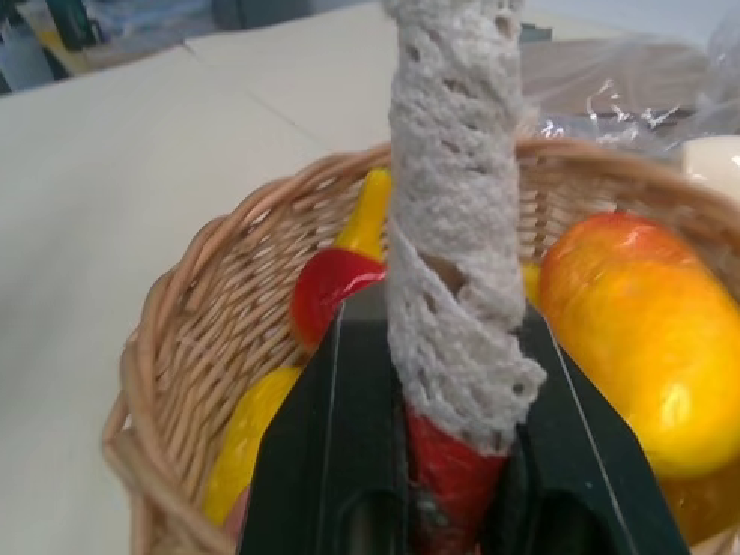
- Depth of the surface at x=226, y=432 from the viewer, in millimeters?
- 199 mm
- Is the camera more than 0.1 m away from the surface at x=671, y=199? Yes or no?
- Yes
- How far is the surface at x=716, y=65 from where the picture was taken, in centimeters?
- 42.0 cm
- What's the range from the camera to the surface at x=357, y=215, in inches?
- 9.8 in
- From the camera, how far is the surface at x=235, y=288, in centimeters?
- 22.5 cm
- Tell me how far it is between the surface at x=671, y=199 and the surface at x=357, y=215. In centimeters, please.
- 12.6 cm
